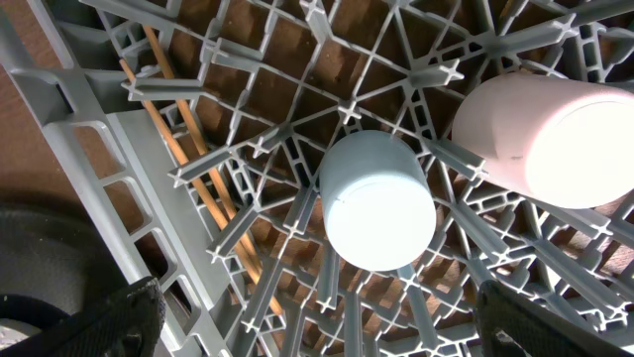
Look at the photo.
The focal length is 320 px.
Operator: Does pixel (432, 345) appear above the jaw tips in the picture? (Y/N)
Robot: N
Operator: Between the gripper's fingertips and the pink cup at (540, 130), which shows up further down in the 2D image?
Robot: the gripper's fingertips
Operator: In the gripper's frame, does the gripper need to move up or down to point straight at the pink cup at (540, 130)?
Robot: up
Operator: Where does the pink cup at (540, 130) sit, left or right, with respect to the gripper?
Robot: right
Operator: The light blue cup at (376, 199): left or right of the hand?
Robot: right
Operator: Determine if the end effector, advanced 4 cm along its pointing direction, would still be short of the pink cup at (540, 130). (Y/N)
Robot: Y
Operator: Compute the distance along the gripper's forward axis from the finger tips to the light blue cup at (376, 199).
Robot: around 71 mm
